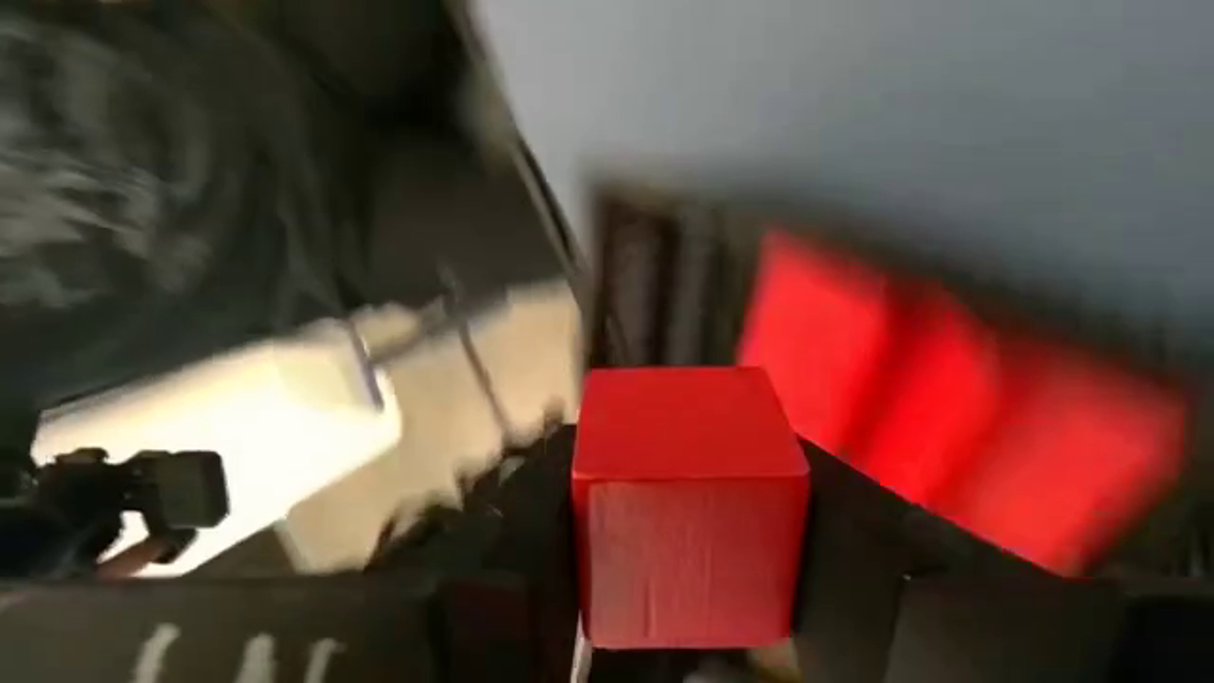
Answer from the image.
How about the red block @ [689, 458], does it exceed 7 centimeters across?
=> No.
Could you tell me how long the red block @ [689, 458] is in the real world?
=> ~4 centimeters.
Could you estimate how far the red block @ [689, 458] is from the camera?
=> ~8 centimeters.
